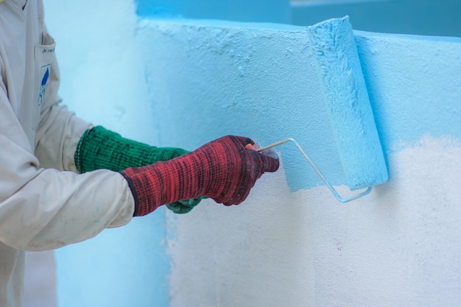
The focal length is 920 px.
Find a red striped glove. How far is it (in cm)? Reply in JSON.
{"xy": [200, 175], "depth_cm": 123.3}
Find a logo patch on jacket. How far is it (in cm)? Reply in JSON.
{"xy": [43, 82], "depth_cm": 139.6}
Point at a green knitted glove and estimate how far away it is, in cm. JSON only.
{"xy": [123, 157], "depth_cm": 140.1}
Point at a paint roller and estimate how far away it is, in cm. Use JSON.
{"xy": [346, 109], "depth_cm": 116.2}
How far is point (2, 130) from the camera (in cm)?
116.1
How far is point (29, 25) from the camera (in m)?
1.302
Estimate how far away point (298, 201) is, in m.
1.328
